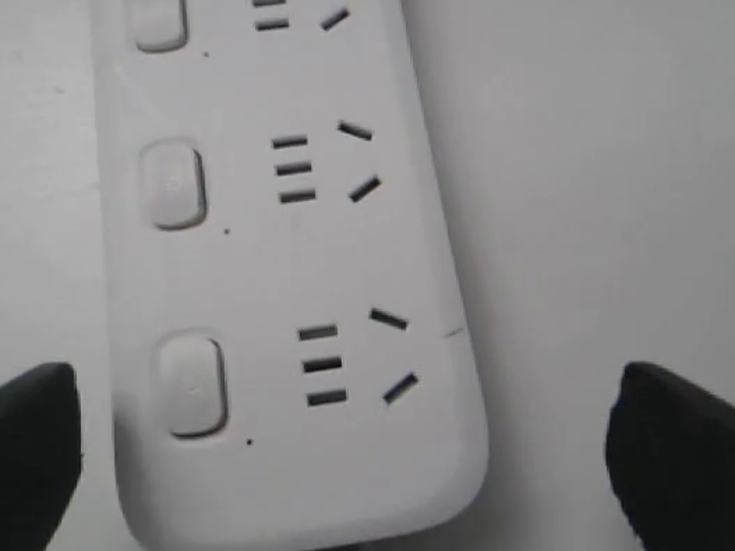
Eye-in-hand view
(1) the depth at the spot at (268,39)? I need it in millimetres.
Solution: roughly 140 millimetres
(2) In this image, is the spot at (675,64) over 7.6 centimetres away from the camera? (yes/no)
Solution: yes
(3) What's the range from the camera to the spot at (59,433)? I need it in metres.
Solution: roughly 0.107 metres
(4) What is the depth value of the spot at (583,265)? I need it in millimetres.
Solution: roughly 167 millimetres
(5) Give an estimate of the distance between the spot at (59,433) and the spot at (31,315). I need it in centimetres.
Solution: roughly 6.0 centimetres
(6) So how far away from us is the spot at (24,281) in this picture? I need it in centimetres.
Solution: roughly 15.8 centimetres
